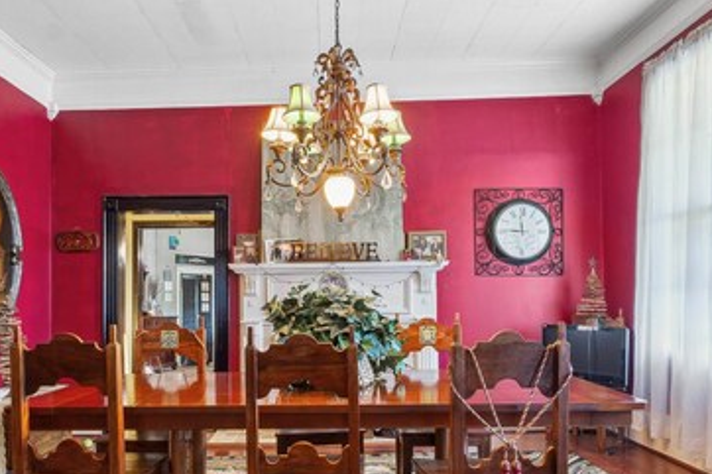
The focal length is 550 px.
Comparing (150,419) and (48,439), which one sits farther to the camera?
(48,439)

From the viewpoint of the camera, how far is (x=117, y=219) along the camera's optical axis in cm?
507

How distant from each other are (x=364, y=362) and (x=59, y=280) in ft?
12.6

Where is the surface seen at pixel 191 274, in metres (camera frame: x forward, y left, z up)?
(8.67, 2.64, -0.62)

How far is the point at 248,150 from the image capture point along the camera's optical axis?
5177mm

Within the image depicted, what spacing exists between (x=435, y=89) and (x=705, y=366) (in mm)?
3110

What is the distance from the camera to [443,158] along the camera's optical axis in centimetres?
521

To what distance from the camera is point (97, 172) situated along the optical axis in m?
5.12

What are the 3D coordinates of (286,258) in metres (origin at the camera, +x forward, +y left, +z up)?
(4.91, 0.63, -0.21)

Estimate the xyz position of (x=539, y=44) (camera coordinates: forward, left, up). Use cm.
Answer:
(488, -150, 155)

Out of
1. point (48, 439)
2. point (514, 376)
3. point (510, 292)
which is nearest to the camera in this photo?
point (514, 376)

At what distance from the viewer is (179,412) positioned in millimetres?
1928

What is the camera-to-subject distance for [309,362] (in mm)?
1834

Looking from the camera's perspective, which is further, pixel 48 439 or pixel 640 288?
pixel 640 288

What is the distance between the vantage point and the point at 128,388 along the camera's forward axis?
7.68 ft

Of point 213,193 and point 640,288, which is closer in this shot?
point 640,288

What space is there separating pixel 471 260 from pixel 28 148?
13.1ft

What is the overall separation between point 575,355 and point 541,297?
75cm

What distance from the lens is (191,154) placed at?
203 inches

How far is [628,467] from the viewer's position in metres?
3.69

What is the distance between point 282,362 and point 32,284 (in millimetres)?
3814

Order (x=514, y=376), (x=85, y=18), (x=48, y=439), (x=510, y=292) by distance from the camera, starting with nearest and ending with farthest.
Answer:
(x=514, y=376), (x=48, y=439), (x=85, y=18), (x=510, y=292)

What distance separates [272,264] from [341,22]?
6.54 ft
